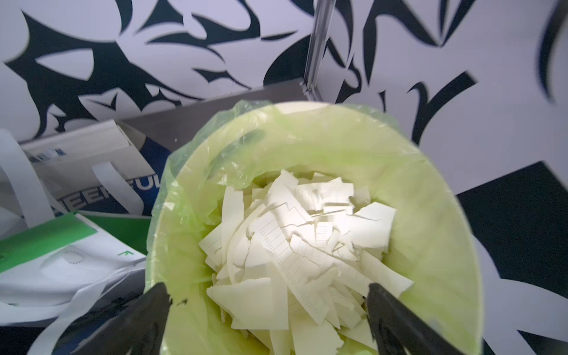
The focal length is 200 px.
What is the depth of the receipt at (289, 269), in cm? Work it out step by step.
Physical size ≈ 2.9 cm
Opposite edges: (281, 275), (301, 263)
Apparent size = sqrt((301 - 281)^2 + (275 - 263)^2) = 23 px
Depth = focal length * physical size / apparent size = 200 * 2.9 / 23 = 25.2 cm
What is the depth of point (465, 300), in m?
0.16
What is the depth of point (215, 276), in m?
0.23
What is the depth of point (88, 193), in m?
0.28
